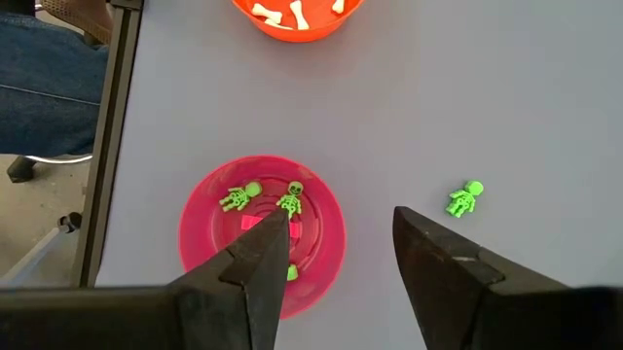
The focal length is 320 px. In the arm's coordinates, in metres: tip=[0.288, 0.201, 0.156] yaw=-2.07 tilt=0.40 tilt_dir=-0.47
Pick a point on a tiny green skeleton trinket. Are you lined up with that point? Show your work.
Tiny green skeleton trinket: pixel (293, 200)
Going straight down, the gripper lands at: (325, 204)
Gap right in the image: about -0.025 m
Gap up in the image: about 0.002 m
Image right, in the arm's axes = (cos(yaw), sin(yaw)) = (cos(-2.07), sin(-2.07)) = (-0.479, -0.878)
Image up, in the arm's axes = (-sin(yaw), cos(yaw)) = (0.878, -0.479)
Move = gap right * image right + gap up * image up = -0.025 * (-0.479, -0.878) + 0.002 * (0.878, -0.479) = (0.014, 0.021) m
Target = tip + move = (0.288, 0.201) + (0.014, 0.021) = (0.302, 0.222) m
Length of the move = sqrt(0.014^2 + 0.021^2) = 0.025 m
Lined up (within 0.02 m)? 0.025 >= 0.02, so no
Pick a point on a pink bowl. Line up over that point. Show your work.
Pink bowl: pixel (210, 227)
Going straight down, the gripper lands at: (325, 204)
Gap right in the image: about -0.093 m
Gap up in the image: about -0.020 m
Image right, in the arm's axes = (cos(yaw), sin(yaw)) = (cos(-2.07), sin(-2.07)) = (-0.479, -0.878)
Image up, in the arm's axes = (-sin(yaw), cos(yaw)) = (0.878, -0.479)
Move = gap right * image right + gap up * image up = -0.093 * (-0.479, -0.878) + (-0.020) * (0.878, -0.479) = (0.027, 0.091) m
Target = tip + move = (0.288, 0.201) + (0.027, 0.091) = (0.315, 0.292) m
Length of the move = sqrt(0.027^2 + 0.091^2) = 0.095 m
Lined up before moving (within 0.02 m)? 0.095 >= 0.02, so no
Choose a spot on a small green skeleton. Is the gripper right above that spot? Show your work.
Small green skeleton: pixel (463, 197)
Going straight down, the gripper lands at: (325, 204)
Gap right in the image: about 0.116 m
Gap up in the image: about 0.005 m
Image right, in the arm's axes = (cos(yaw), sin(yaw)) = (cos(-2.07), sin(-2.07)) = (-0.479, -0.878)
Image up, in the arm's axes = (-sin(yaw), cos(yaw)) = (0.878, -0.479)
Move = gap right * image right + gap up * image up = 0.116 * (-0.479, -0.878) + 0.005 * (0.878, -0.479) = (-0.051, -0.104) m
Target = tip + move = (0.288, 0.201) + (-0.051, -0.104) = (0.237, 0.097) m
Length of the move = sqrt((-0.051)^2 + (-0.104)^2) = 0.116 m
Lined up (within 0.02 m)? 0.116 >= 0.02, so no
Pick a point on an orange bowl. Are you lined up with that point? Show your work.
Orange bowl: pixel (318, 14)
Going straight down, the gripper lands at: (325, 204)
Gap right in the image: about -0.005 m
Gap up in the image: about 0.158 m
Image right, in the arm's axes = (cos(yaw), sin(yaw)) = (cos(-2.07), sin(-2.07)) = (-0.479, -0.878)
Image up, in the arm's axes = (-sin(yaw), cos(yaw)) = (0.878, -0.479)
Move = gap right * image right + gap up * image up = -0.005 * (-0.479, -0.878) + 0.158 * (0.878, -0.479) = (0.141, -0.071) m
Target = tip + move = (0.288, 0.201) + (0.141, -0.071) = (0.429, 0.130) m
Length of the move = sqrt(0.141^2 + (-0.071)^2) = 0.158 m
Lined up (within 0.02 m)? 0.158 >= 0.02, so no
